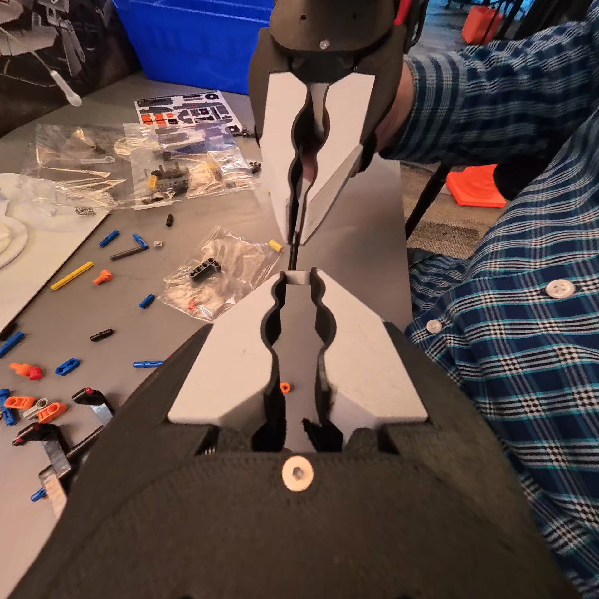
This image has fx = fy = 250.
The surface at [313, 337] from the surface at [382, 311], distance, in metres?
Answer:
0.08 m.
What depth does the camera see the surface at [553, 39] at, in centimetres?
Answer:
22 cm.
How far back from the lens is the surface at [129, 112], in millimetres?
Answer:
413 mm.
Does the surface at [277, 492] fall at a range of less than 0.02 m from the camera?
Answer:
No.
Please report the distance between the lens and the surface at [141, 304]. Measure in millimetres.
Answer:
231 mm.
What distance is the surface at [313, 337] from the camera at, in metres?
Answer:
0.23 m.
